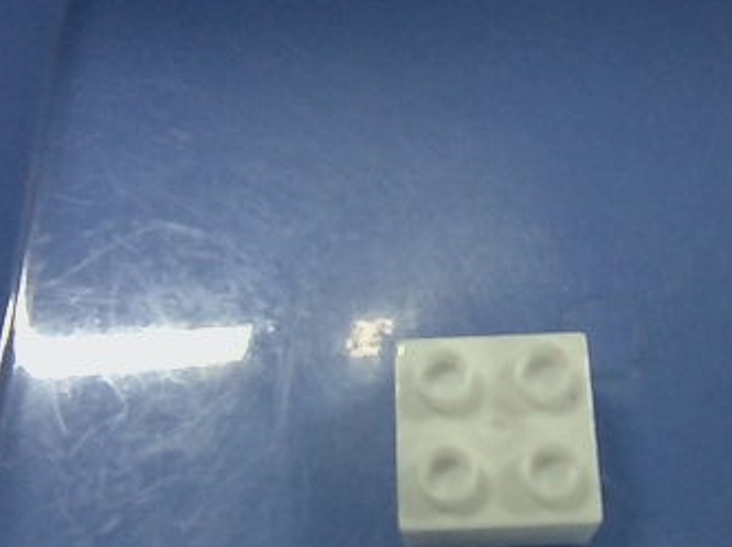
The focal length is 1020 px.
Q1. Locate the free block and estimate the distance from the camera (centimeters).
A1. (497,442), 16.0 centimetres

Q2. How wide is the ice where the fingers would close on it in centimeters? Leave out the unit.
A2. not in frame

